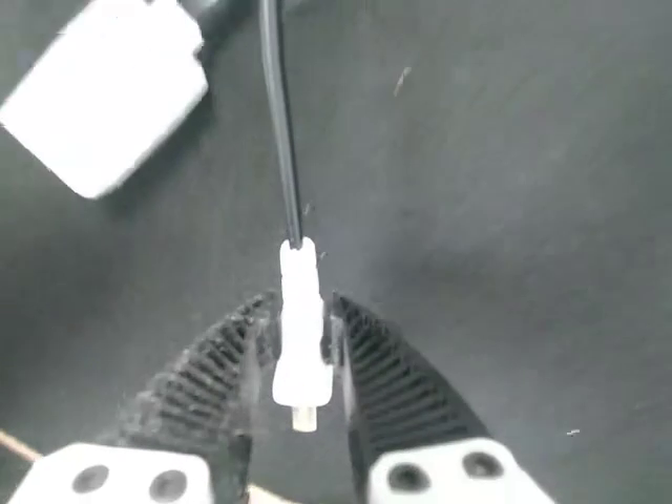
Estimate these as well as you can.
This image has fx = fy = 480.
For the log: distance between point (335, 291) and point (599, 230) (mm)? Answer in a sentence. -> The Euclidean distance from point (335, 291) to point (599, 230) measures 91 mm.
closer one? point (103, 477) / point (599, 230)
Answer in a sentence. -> Measured from the camera, the closer of point (103, 477) and point (599, 230) is point (103, 477).
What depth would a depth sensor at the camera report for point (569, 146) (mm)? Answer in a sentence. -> The camera sees point (569, 146) at a depth of 150 mm.
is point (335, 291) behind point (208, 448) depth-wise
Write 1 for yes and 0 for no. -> 1
